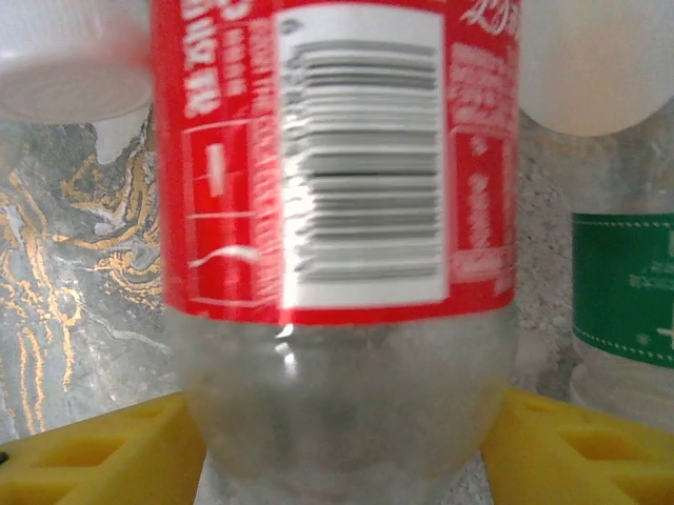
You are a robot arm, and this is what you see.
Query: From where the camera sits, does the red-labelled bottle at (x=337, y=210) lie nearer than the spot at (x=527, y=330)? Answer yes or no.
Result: yes
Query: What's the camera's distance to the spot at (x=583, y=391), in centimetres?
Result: 11.2 centimetres
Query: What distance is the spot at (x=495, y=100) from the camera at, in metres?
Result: 0.067 metres
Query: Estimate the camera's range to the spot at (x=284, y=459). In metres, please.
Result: 0.068 metres
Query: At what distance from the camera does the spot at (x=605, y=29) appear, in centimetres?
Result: 10.8 centimetres
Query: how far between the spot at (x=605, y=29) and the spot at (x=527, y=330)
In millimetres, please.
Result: 83 millimetres
